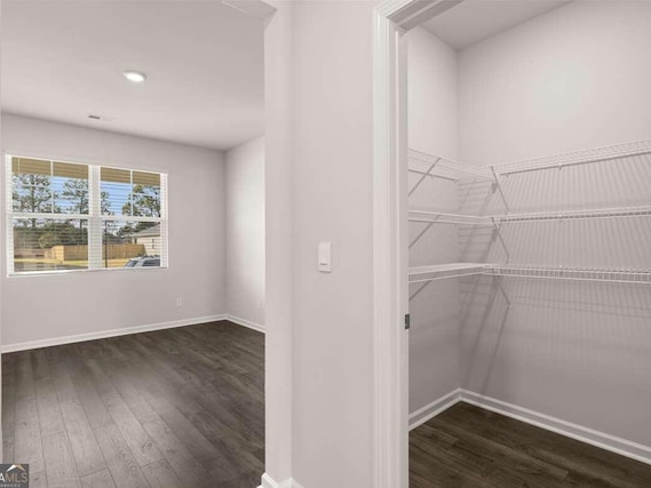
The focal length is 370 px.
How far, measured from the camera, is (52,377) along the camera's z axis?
3.32m

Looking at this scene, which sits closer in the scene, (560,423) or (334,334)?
(334,334)

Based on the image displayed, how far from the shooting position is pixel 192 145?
539 cm

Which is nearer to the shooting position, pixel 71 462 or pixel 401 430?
pixel 401 430

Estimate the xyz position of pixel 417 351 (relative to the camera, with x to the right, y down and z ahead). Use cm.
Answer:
(61, 72, 246)

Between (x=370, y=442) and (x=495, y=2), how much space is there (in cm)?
259

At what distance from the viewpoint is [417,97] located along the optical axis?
247 centimetres

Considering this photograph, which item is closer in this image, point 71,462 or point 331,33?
point 331,33

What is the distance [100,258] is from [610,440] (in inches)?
208

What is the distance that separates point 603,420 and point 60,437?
3343 millimetres

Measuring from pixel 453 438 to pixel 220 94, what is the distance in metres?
3.44

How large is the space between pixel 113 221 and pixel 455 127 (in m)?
4.32

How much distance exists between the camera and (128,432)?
93.5 inches

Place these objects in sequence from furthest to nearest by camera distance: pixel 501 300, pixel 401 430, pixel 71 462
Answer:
pixel 501 300 > pixel 71 462 > pixel 401 430

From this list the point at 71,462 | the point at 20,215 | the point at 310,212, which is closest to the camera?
the point at 310,212

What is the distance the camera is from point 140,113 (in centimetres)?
400

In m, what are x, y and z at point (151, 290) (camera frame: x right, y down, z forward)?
(-2.39, 0.65, 5.04)

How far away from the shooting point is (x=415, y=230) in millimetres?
2466

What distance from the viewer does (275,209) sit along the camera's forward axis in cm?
170

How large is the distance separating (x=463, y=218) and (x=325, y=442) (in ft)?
6.04

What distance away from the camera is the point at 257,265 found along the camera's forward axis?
505 centimetres

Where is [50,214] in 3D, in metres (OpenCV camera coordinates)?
(-3.25, -0.35, 4.32)

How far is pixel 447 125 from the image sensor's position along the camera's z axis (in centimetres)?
276
